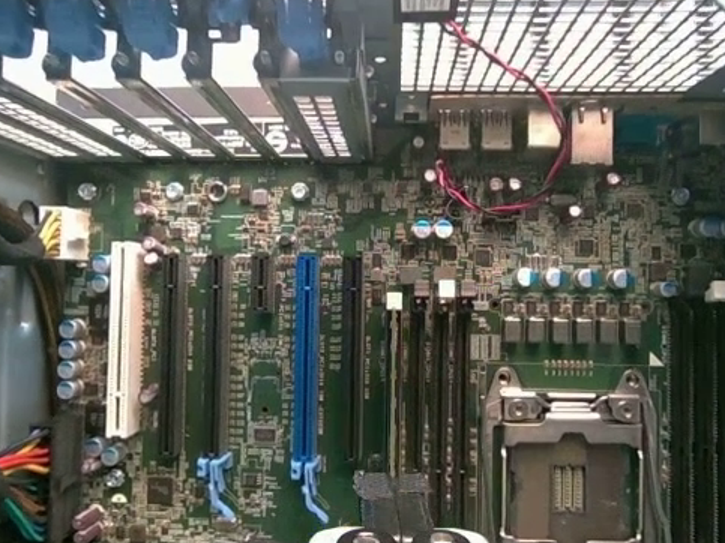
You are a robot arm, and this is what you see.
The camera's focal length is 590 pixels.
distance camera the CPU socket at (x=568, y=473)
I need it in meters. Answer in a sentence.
Along the camera's viewing axis, the CPU socket at (x=568, y=473) is 0.260 meters out.

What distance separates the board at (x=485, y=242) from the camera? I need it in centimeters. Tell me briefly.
The board at (x=485, y=242) sits 26.8 centimeters from the camera.

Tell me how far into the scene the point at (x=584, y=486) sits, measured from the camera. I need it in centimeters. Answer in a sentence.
Along the camera's viewing axis, the point at (x=584, y=486) is 26.0 centimeters out.

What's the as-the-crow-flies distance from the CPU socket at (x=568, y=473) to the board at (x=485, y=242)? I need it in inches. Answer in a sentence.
The board at (x=485, y=242) lies at a distance from the CPU socket at (x=568, y=473) of about 4.3 inches.

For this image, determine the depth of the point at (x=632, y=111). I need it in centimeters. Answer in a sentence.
The point at (x=632, y=111) has a depth from the camera of 24.7 centimeters.

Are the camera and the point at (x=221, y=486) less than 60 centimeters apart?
Yes

